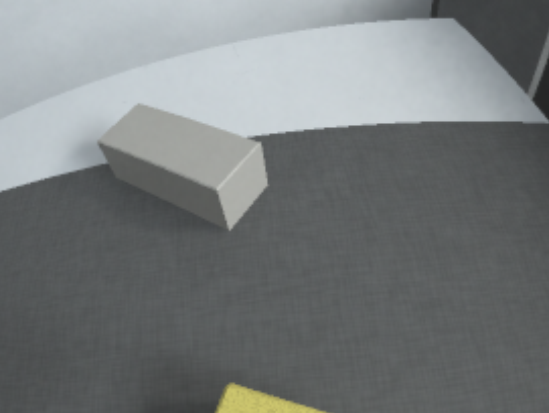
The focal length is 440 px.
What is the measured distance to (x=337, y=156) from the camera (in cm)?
33.8

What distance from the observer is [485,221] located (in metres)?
0.29

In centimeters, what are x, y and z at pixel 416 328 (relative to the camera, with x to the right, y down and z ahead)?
(8.6, 7.0, 24.6)

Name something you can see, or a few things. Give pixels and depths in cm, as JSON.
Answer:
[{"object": "block", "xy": [187, 162], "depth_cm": 28.5}]

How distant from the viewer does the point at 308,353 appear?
0.24 metres

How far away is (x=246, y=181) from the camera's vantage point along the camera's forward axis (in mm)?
294

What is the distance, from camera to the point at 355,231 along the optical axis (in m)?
0.29

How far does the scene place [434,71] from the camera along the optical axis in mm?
410

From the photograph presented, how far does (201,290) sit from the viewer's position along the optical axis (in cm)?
27.5

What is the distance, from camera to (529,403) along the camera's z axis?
0.21 meters

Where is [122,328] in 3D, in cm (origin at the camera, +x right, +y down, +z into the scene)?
(-9.8, 7.6, 26.2)
